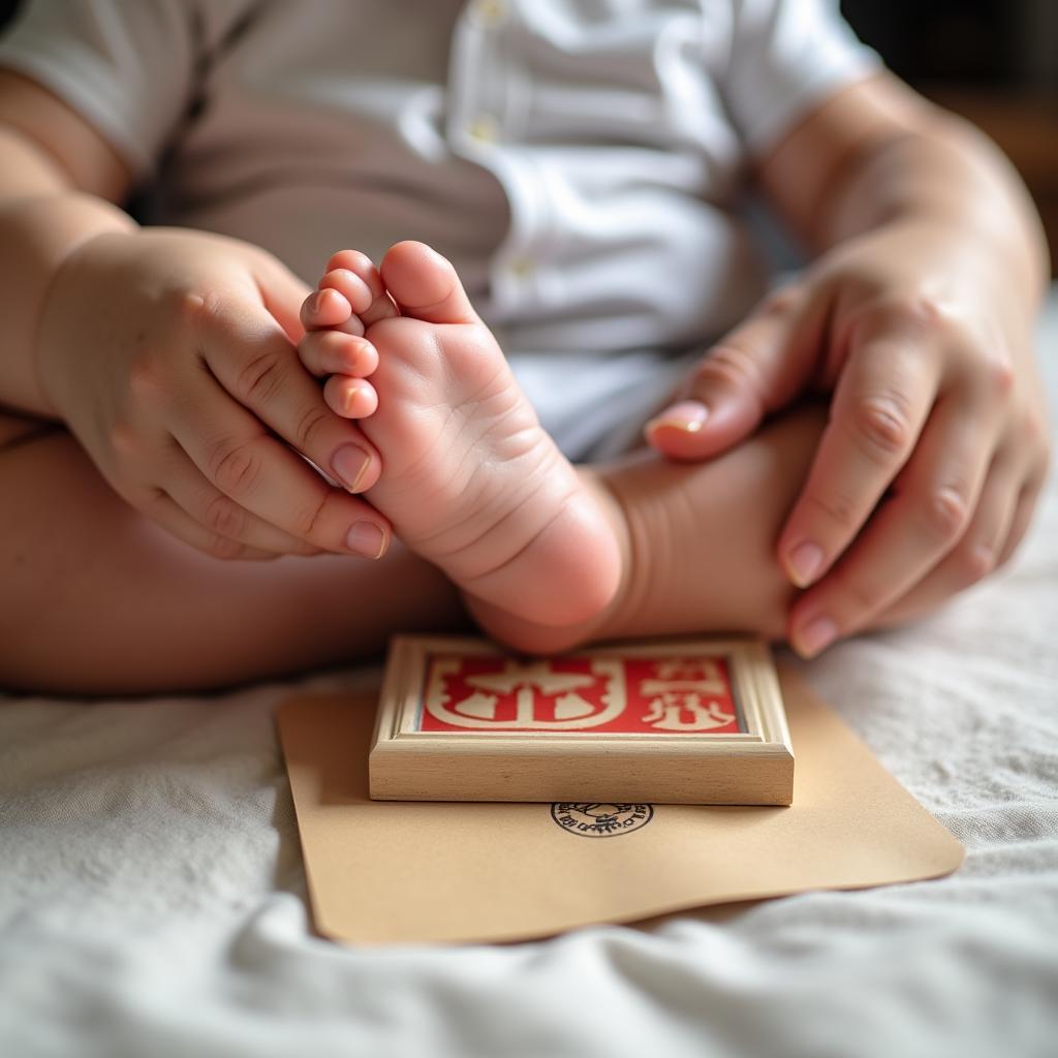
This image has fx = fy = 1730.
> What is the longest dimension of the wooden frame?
4.0 inches
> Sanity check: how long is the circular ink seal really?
0.9 inches
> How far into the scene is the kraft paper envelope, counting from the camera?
15.7 inches
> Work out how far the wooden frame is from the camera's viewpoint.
16.9 inches
